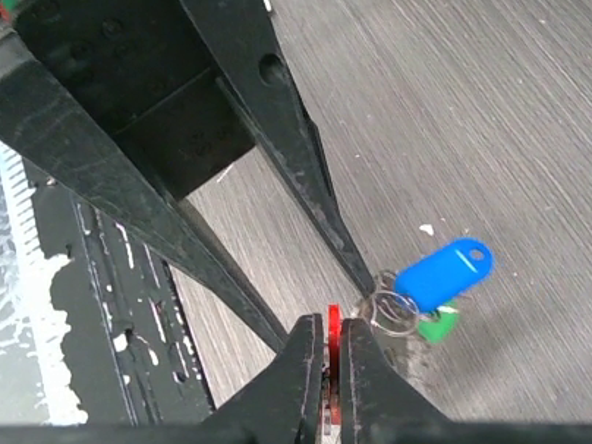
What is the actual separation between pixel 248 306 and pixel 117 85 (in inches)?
3.06

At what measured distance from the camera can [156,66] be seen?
0.18m

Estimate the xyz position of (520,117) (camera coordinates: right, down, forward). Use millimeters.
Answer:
(162, -75, 408)

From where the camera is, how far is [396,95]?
45.2cm

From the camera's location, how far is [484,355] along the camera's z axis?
13.98 inches

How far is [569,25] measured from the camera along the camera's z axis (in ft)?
1.39

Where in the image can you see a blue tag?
(444, 274)

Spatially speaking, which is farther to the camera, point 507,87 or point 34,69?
point 507,87

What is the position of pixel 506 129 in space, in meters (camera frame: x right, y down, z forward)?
(0.151, -0.066, 0.408)

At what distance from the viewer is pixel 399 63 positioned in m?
0.46

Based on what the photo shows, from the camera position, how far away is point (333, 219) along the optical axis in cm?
18.5

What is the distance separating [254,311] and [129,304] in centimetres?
30.5

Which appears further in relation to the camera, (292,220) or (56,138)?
(292,220)

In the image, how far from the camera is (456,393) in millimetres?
352

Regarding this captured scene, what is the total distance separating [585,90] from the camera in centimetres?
39.8

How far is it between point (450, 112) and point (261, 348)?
0.22 meters

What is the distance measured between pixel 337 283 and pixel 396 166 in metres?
0.10

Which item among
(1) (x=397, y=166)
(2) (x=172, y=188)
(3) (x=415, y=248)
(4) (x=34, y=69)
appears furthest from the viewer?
(1) (x=397, y=166)
